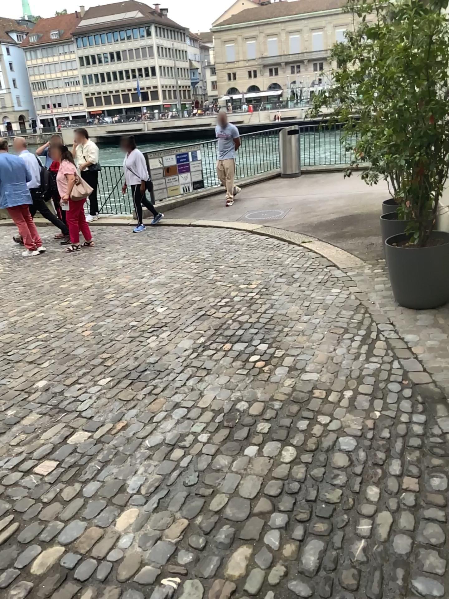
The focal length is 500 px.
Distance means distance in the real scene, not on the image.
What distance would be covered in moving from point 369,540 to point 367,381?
1.25 meters

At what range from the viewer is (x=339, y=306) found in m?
4.27

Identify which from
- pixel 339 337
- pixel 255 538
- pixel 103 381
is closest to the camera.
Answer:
pixel 255 538

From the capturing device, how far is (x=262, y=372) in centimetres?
328

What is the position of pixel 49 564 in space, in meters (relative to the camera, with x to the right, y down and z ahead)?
(-0.68, 1.05, 1.93)

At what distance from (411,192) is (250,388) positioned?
2.07 m

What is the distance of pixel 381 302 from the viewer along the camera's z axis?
4.28 metres

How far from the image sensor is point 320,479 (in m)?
2.26

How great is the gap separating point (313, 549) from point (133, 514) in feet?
2.53

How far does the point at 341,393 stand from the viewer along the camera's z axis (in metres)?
2.95

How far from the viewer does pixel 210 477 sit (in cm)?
233

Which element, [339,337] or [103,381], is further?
[339,337]

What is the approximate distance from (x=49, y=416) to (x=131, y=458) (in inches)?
28.9

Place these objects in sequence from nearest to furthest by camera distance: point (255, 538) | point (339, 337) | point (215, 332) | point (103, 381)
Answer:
point (255, 538)
point (103, 381)
point (339, 337)
point (215, 332)

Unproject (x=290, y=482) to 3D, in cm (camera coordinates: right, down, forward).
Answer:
(30, 86, 226)

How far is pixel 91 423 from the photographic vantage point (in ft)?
9.32

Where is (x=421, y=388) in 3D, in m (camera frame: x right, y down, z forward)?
(1.16, 0.56, 2.93)

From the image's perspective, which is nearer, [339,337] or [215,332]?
[339,337]

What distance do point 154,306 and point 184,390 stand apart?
1.66 metres

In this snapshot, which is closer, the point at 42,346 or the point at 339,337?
the point at 339,337

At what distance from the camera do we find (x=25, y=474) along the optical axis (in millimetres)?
2447

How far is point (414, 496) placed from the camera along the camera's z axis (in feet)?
6.98

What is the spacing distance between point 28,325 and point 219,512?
299 cm
